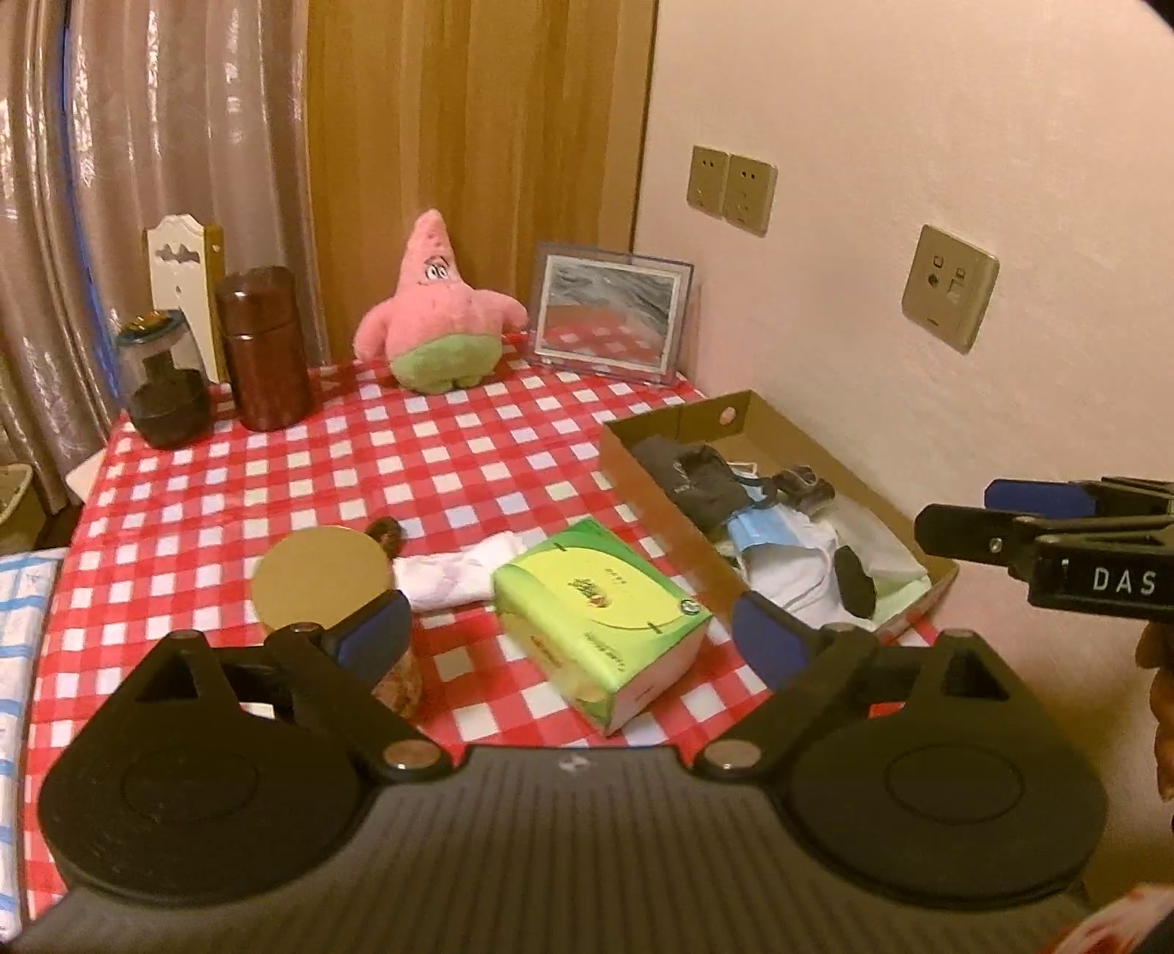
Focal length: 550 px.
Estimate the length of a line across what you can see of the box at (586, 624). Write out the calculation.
Physical size ≈ 11.1 cm
Endpoints: (540, 668), (651, 565)
Size in the image = √((651 − 540)² + (668 − 565)²) = 151 px
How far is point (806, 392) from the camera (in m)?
0.579
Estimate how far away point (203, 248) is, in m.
0.894
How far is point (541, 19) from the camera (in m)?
0.574
